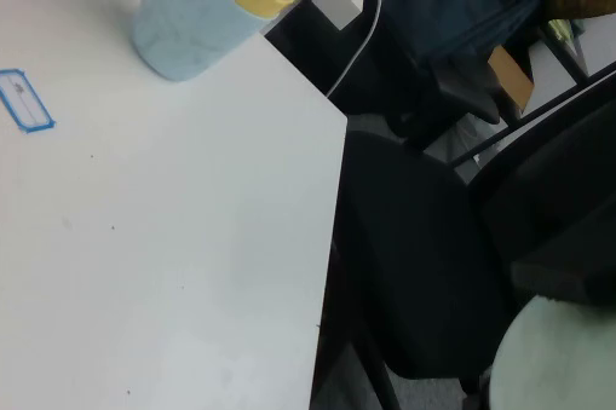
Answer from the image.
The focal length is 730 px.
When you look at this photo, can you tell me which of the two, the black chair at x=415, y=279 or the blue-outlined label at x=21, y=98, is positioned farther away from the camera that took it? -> Between the black chair at x=415, y=279 and the blue-outlined label at x=21, y=98, the object deeper in the scene is the black chair.
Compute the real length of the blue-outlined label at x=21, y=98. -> End to end, the blue-outlined label at x=21, y=98 spans about 4.0 cm.
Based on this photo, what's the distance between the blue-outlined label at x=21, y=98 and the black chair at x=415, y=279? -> A straight line from the blue-outlined label at x=21, y=98 to the black chair at x=415, y=279 would be 93.4 cm long.
